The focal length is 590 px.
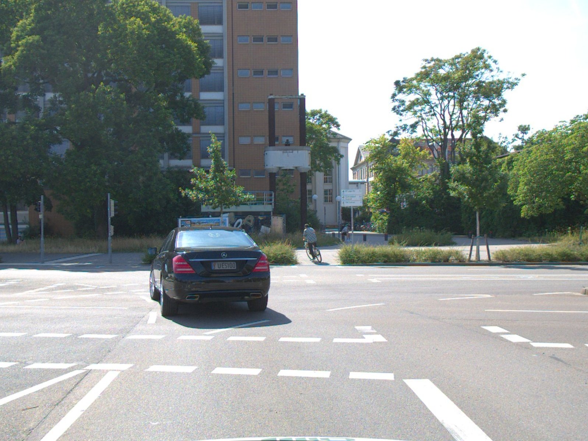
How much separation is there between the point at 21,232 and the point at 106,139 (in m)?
16.5

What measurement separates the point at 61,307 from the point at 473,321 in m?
8.08

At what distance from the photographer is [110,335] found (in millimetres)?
8444

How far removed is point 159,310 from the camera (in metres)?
11.2

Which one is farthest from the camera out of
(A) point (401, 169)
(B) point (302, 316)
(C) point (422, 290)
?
(A) point (401, 169)

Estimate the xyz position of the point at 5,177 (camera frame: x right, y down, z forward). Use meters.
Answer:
(-17.81, -2.52, 36.12)

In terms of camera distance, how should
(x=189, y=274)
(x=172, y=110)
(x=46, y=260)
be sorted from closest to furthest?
(x=189, y=274)
(x=46, y=260)
(x=172, y=110)

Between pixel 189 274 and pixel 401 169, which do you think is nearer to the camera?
pixel 189 274

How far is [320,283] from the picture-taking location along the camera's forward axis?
16.9 m

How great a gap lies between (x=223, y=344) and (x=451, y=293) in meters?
7.56

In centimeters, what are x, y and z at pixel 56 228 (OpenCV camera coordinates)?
(-2150, 66, 5299)

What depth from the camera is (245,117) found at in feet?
220

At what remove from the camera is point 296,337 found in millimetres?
7929

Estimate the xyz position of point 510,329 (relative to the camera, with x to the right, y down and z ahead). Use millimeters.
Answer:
(3001, 1443, 8320)

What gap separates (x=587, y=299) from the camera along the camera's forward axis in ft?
40.0

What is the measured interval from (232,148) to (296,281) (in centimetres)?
5032

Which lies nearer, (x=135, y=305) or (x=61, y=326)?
(x=61, y=326)

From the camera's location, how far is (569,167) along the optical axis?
108 feet

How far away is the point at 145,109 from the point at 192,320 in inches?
1431

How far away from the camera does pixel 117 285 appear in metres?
17.5

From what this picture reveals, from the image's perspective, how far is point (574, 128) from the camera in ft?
106

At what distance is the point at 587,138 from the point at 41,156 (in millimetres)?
32105

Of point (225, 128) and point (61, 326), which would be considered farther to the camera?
point (225, 128)
